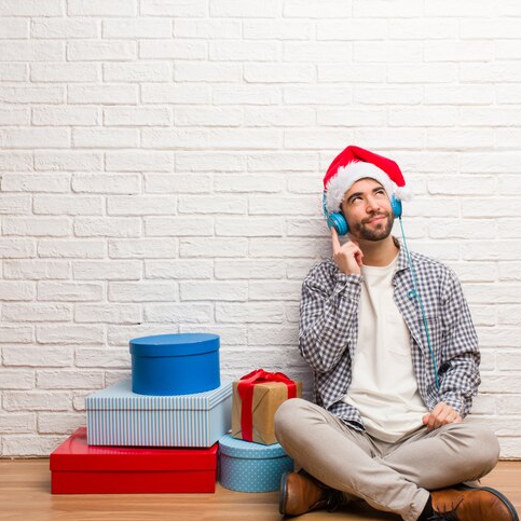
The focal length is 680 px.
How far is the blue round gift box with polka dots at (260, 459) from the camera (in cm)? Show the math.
Edges: (218, 463), (292, 463)
Real size ≈ 23.9 cm
Size in pixels = 292 - 218 = 74 px
Distance = focal length * real size / size in pixels = 680 * 23.9 / 74 = 219.6 cm
